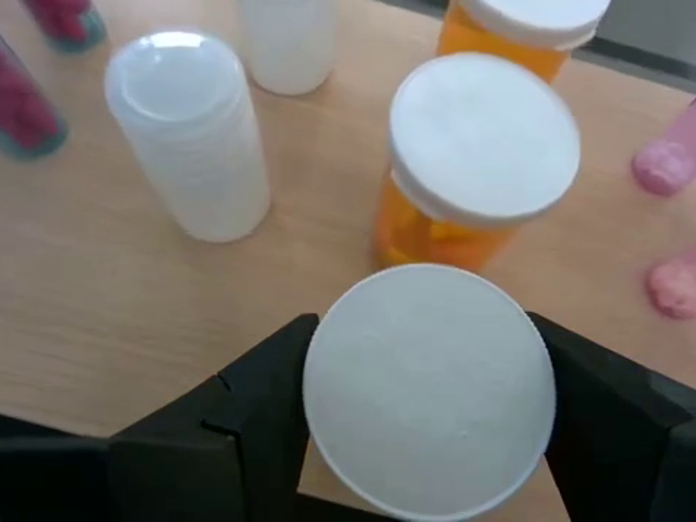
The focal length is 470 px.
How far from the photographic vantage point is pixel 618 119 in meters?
0.192

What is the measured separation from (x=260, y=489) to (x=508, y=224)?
7.0cm

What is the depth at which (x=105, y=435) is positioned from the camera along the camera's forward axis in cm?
14.0

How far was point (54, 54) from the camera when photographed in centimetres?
18.6

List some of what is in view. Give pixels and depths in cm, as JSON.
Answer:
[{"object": "white-capped bottle", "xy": [429, 334], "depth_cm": 8.5}]

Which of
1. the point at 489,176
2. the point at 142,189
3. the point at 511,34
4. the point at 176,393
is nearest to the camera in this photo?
the point at 489,176

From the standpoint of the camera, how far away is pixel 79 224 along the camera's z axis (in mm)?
162

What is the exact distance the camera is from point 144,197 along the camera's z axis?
167 mm

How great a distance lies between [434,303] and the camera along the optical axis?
0.286 ft

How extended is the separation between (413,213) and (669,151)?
123 millimetres

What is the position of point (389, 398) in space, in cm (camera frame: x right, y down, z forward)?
(0.7, 2.4, 8.1)

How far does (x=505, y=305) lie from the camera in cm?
8.7

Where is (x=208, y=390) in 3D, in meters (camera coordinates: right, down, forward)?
(-0.021, 0.019, 0.072)

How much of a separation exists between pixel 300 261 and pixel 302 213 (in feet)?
0.059

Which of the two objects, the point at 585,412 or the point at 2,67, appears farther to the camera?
the point at 2,67

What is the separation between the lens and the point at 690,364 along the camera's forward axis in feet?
0.509

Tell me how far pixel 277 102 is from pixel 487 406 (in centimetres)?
14.5

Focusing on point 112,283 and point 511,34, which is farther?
point 112,283
